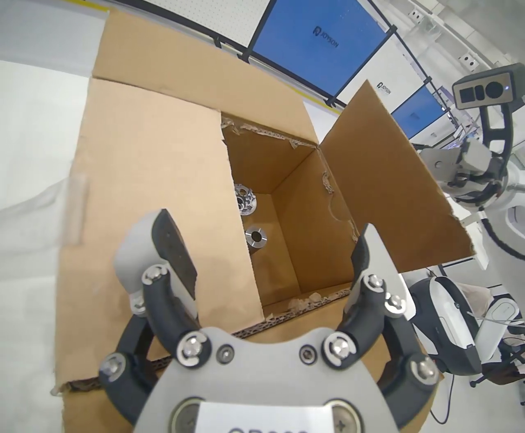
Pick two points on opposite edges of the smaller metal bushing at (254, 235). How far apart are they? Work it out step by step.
Physical size: about 4.2 cm
Opposite edges: (252, 225), (259, 249)
Size in the image = sqrt((259 - 252)^2 + (249 - 225)^2) = 25 px
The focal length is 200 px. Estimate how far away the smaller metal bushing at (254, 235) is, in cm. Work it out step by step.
Depth = focal length * physical size / size in the image = 200 * 4.2 / 25 = 33.6 cm
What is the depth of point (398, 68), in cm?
261.0
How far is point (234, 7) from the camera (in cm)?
165.0
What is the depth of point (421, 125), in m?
3.88
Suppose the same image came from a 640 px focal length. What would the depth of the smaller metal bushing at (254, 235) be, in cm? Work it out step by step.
Depth = focal length * physical size / size in the image = 640 * 4.2 / 25 = 107.5 cm
